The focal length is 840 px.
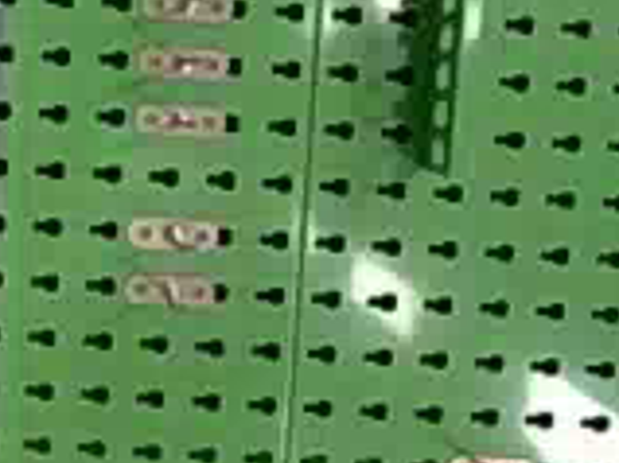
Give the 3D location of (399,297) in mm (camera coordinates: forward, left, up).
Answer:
(786, -74, -57)

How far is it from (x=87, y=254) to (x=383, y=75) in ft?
0.992

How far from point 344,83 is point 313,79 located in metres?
0.027

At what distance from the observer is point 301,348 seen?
77.6 centimetres

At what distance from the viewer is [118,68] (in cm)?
72.0

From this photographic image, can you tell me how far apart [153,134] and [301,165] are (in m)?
0.132

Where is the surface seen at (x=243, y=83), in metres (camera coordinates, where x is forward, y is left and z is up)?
(0.730, 0.058, 0.128)

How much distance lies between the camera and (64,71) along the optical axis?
2.288 ft

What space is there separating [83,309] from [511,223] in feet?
1.261

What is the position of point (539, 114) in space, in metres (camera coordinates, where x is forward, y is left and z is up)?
(0.785, -0.194, 0.104)

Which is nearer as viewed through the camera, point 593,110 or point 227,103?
point 227,103

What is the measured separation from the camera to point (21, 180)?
705 mm

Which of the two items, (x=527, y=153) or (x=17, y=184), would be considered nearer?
(x=17, y=184)

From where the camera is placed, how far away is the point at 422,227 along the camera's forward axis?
30.73 inches

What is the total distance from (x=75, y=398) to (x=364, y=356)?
0.853ft

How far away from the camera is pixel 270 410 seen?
786mm

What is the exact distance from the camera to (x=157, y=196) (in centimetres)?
73.0

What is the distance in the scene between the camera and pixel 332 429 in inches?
31.26

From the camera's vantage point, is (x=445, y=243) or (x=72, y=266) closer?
(x=72, y=266)

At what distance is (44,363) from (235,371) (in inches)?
6.72

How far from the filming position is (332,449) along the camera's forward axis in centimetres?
79.7
